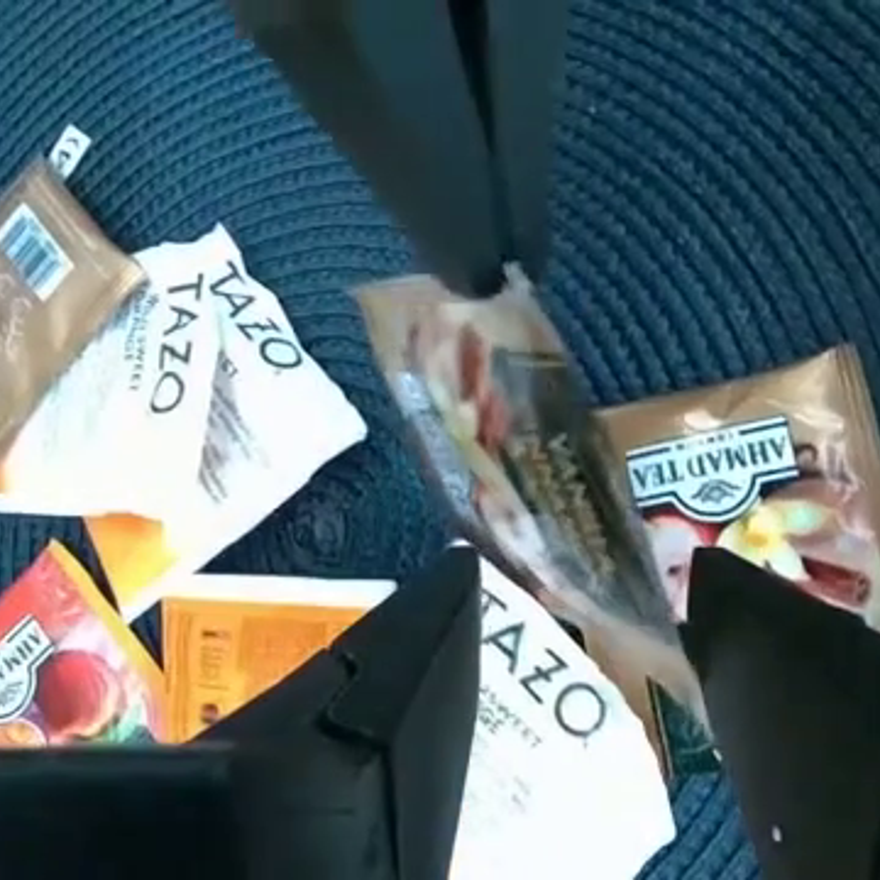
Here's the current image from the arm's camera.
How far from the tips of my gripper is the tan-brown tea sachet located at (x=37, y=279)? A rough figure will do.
Around 17 centimeters, I'd say.
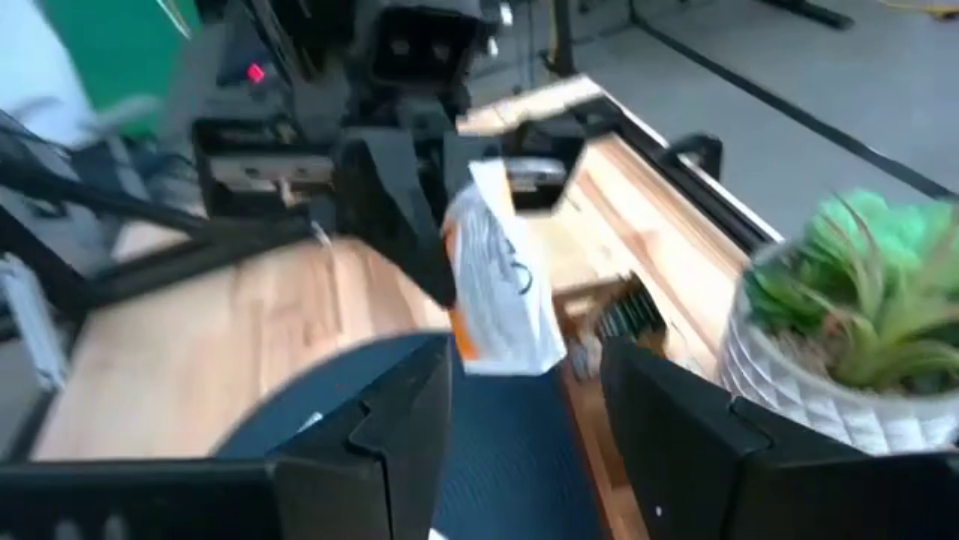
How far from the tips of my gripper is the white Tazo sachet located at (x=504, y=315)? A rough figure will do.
Around 5 centimeters, I'd say.
